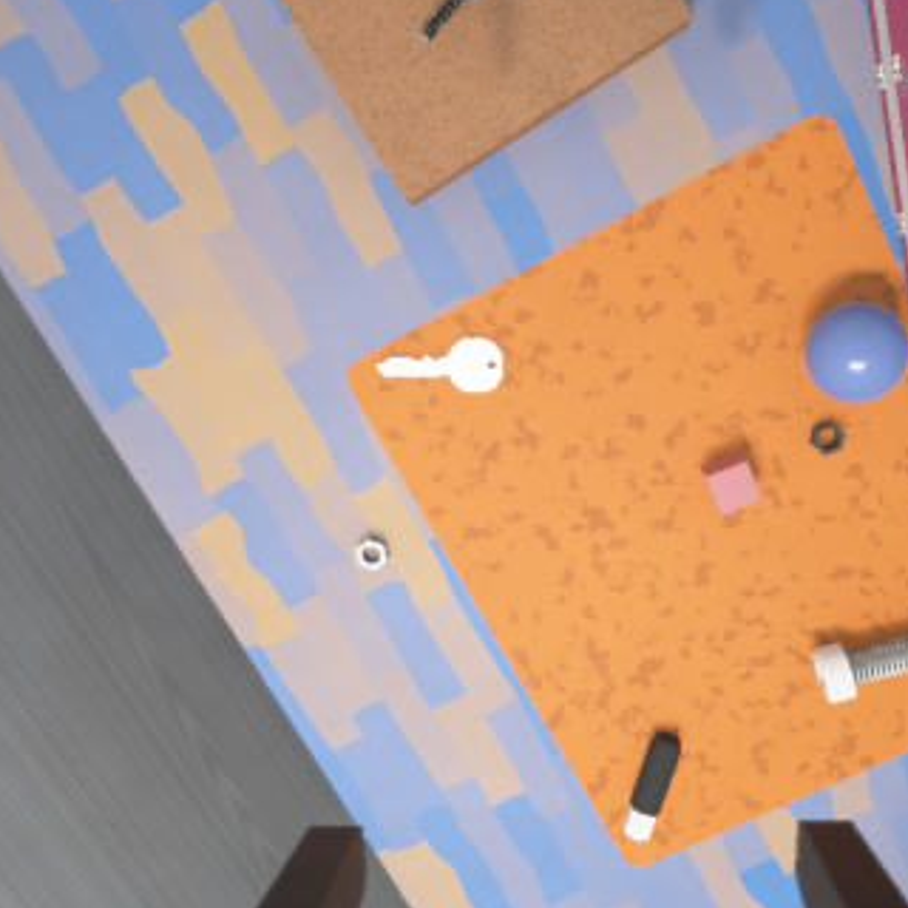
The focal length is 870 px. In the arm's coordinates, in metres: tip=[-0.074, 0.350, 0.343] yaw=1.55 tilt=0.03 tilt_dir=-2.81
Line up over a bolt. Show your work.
Bolt: pixel (452, 4)
Going straight down, the gripper lands at: (578, 428)
Offset right in the image ≈ -0.043 m
Offset up in the image ≈ 0.165 m
Image right, in the arm's axes = (cos(yaw), sin(yaw)) = (cos(1.55), sin(1.55)) = (0.021, 1.000)
Image up, in the arm's axes = (-sin(yaw), cos(yaw)) = (-1.000, 0.021)
Move = offset right × image right + offset up × image up = -0.043 × (0.021, 1.000) + 0.165 × (-1.000, 0.021) = (-0.166, -0.040) m
Goal = tip + move = (-0.074, 0.350) + (-0.166, -0.040) = (-0.240, 0.310) m
Length of the move = √((-0.166)² + (-0.040)²) = 0.171 m
Lined up before moving (within 0.02 m)? 0.171 ≥ 0.02, so no
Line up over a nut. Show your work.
Nut: pixel (373, 543)
Going straight down, the gripper lands at: (578, 428)
Offset right in the image ≈ -0.093 m
Offset up in the image ≈ -0.050 m
Image right, in the arm's axes = (cos(yaw), sin(yaw)) = (cos(1.55), sin(1.55)) = (0.021, 1.000)
Image up, in the arm's axes = (-sin(yaw), cos(yaw)) = (-1.000, 0.021)
Move = offset right × image right + offset up × image up = -0.093 × (0.021, 1.000) + (-0.050) × (-1.000, 0.021) = (0.048, -0.094) m
Goal = tip + move = (-0.074, 0.350) + (0.048, -0.094) = (-0.026, 0.256) m
Length of the move = √(0.048² + (-0.094)²) = 0.106 m
Lined up before moving (within 0.02 m)? 0.106 ≥ 0.02, so no
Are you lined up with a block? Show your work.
Block: pixel (730, 483)
Going straight down, the gripper lands at: (578, 428)
Offset right in the image ≈ 0.064 m
Offset up in the image ≈ -0.021 m
Image right, in the arm's axes = (cos(yaw), sin(yaw)) = (cos(1.55), sin(1.55)) = (0.021, 1.000)
Image up, in the arm's axes = (-sin(yaw), cos(yaw)) = (-1.000, 0.021)
Move = offset right × image right + offset up × image up = 0.064 × (0.021, 1.000) + (-0.021) × (-1.000, 0.021) = (0.022, 0.064) m
Goal = tip + move = (-0.074, 0.350) + (0.022, 0.064) = (-0.052, 0.414) m
Length of the move = √(0.022² + 0.064²) = 0.068 m
Lined up (within 0.02 m)? 0.068 ≥ 0.02, so no
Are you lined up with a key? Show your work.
Key: pixel (458, 364)
Going straight down, the gripper lands at: (578, 428)
Offset right in the image ≈ -0.051 m
Offset up in the image ≈ 0.030 m
Image right, in the arm's axes = (cos(yaw), sin(yaw)) = (cos(1.55), sin(1.55)) = (0.021, 1.000)
Image up, in the arm's axes = (-sin(yaw), cos(yaw)) = (-1.000, 0.021)
Move = offset right × image right + offset up × image up = -0.051 × (0.021, 1.000) + 0.030 × (-1.000, 0.021) = (-0.031, -0.050) m
Goal = tip + move = (-0.074, 0.350) + (-0.031, -0.050) = (-0.105, 0.300) m
Length of the move = √((-0.031)² + (-0.050)²) = 0.059 m
Lined up (within 0.02 m)? 0.059 ≥ 0.02, so no
